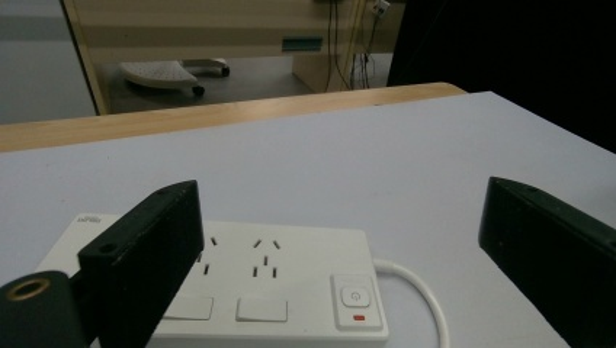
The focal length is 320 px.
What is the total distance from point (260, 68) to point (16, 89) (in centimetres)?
131.9

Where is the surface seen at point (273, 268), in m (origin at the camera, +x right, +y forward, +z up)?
(-0.023, 0.210, -0.063)

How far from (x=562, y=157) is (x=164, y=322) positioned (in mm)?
528

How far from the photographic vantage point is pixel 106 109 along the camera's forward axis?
1375 millimetres

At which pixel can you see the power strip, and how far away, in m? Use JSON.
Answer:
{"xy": [269, 279], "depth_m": 0.203}

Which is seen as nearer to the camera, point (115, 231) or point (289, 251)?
point (115, 231)

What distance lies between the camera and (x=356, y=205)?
0.308m

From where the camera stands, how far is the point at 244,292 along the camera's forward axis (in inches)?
7.62

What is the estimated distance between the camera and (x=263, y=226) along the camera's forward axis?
23.7 cm

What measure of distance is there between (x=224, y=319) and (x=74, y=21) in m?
1.352

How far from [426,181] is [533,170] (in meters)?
0.168

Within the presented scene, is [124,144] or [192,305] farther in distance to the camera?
[124,144]

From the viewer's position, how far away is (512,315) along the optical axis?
0.234 m

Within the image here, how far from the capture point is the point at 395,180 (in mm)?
348

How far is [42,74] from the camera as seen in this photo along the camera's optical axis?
3.686 ft

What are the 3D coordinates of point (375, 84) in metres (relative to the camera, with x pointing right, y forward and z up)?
(0.383, 1.798, 0.512)

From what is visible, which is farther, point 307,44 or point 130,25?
point 307,44

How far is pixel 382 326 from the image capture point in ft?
0.616
